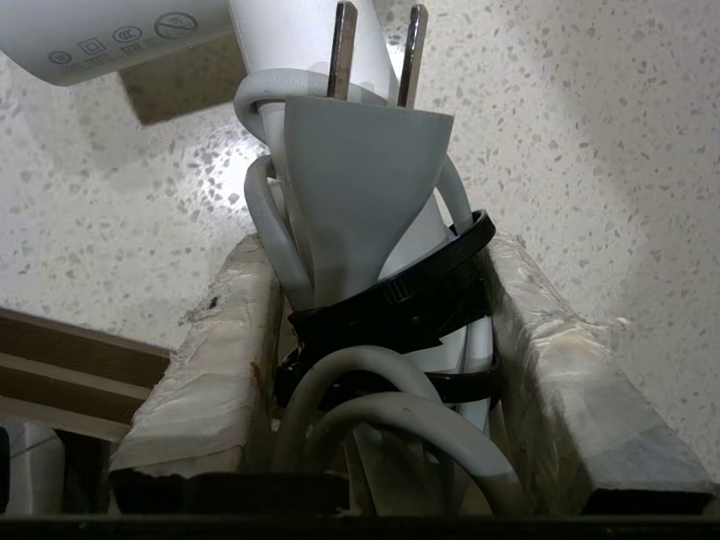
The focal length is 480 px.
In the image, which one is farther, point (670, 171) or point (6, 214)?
point (670, 171)

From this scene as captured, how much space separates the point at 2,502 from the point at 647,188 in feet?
3.662

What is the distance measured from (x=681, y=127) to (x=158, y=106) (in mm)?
232

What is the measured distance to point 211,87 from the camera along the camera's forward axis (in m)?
0.192

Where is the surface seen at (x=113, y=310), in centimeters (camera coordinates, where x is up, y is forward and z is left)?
(-1.7, 19.4, 10.3)

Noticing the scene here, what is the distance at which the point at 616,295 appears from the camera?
0.758 feet

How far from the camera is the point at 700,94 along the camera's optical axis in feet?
0.736

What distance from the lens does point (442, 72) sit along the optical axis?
0.205 m

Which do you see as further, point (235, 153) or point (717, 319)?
point (717, 319)

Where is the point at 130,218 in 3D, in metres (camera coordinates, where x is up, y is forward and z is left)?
(0.021, 0.193, 0.095)

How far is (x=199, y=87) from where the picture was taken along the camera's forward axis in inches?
7.51

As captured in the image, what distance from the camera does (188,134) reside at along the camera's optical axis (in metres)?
0.192

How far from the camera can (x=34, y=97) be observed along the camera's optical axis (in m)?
0.181

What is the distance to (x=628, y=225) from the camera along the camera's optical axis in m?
0.228

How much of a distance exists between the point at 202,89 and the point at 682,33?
213 mm

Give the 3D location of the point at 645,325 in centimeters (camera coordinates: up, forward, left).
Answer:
(-2.7, 23.6, -13.7)

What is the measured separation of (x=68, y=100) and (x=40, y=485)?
35.02 inches

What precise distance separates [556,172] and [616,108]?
0.129 ft

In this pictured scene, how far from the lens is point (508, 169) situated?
0.214 metres

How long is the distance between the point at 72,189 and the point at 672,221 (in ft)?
0.879
